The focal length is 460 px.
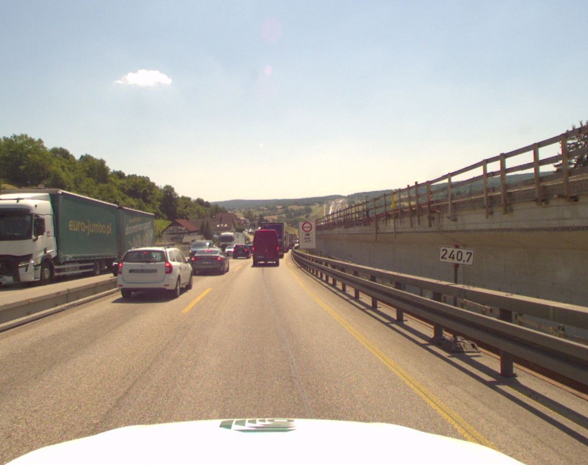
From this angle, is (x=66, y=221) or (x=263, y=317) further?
(x=66, y=221)

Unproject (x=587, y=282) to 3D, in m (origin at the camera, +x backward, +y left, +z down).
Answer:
(-12.88, -7.61, 1.33)

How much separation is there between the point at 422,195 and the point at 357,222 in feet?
47.4

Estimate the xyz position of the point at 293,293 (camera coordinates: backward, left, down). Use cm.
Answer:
(-1443, 11, 192)

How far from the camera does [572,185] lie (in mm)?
11799

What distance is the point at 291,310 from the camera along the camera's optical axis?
35.1ft

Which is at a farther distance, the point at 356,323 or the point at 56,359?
the point at 356,323

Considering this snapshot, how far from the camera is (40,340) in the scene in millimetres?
7238

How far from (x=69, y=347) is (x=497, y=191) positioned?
43.8 ft

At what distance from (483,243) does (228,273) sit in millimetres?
12618

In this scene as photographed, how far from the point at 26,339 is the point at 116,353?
2248 millimetres

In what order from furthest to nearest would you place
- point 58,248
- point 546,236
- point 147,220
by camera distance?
point 147,220
point 58,248
point 546,236

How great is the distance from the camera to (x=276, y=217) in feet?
174

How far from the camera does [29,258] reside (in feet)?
57.3

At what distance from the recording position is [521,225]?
13.9 meters

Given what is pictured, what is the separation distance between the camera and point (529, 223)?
13.5m

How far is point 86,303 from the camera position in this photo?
11831 millimetres

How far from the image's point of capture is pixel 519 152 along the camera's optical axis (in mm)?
13629

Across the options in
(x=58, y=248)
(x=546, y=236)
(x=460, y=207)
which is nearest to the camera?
(x=546, y=236)

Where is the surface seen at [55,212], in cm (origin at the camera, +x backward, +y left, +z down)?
(-1901, 1045, -83)

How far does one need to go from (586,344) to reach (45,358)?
622 centimetres

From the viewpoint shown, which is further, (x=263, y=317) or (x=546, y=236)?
(x=546, y=236)

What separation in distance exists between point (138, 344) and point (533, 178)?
1107 centimetres
